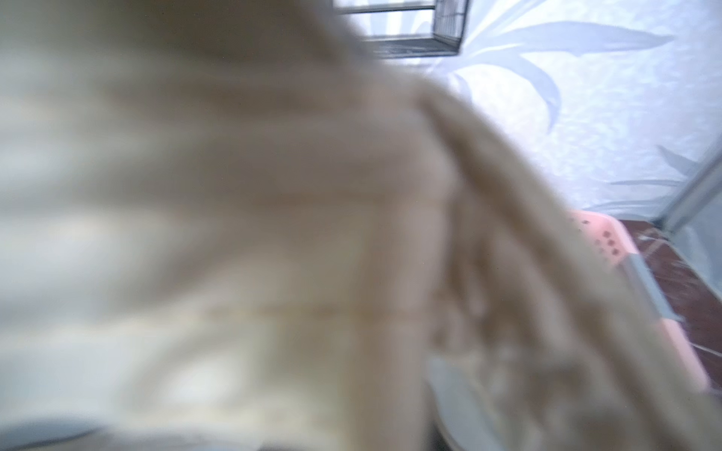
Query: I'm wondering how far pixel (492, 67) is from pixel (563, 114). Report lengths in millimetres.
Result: 138 millimetres
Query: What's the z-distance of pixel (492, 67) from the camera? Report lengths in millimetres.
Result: 371 millimetres
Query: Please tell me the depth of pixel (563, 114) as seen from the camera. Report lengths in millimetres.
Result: 394 millimetres
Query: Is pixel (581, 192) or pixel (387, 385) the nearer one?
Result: Pixel (387, 385)
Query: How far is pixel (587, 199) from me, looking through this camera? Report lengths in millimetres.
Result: 474 millimetres
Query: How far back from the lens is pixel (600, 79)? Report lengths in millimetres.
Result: 359 millimetres
